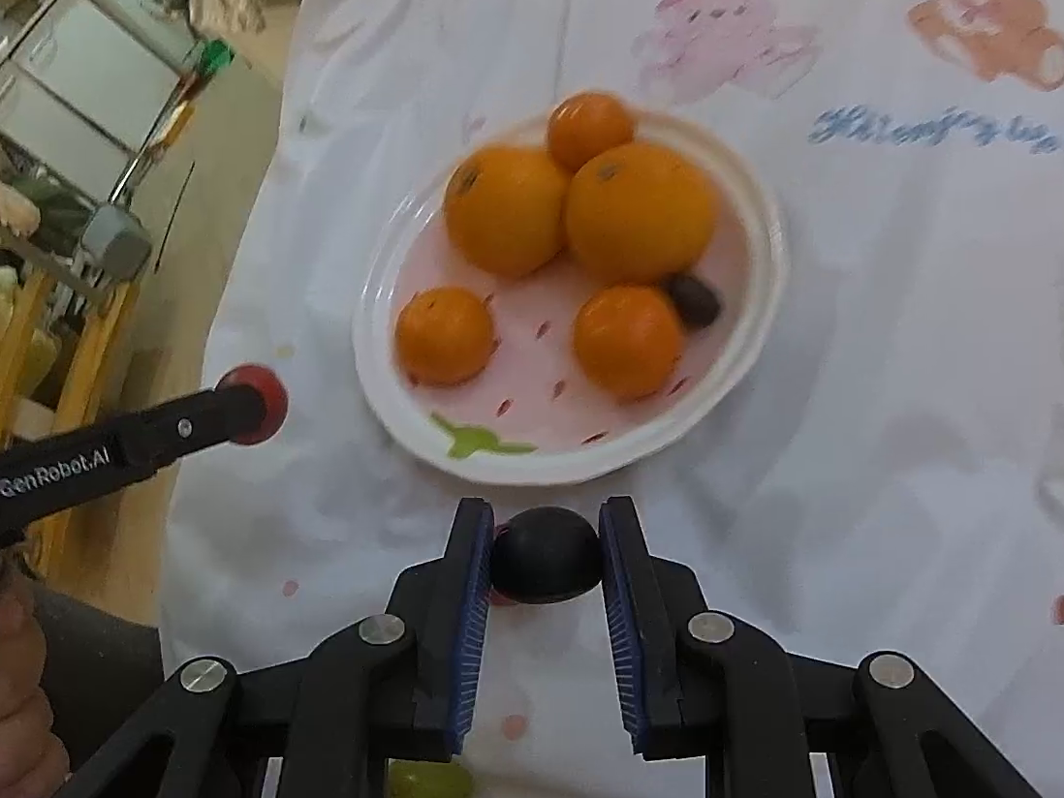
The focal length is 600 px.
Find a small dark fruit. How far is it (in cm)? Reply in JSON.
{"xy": [696, 304], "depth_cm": 23.2}
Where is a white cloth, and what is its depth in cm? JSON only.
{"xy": [1051, 361], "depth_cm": 16.9}
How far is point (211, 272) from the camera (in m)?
1.33
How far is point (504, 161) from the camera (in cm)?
25.6
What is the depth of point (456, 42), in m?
0.37
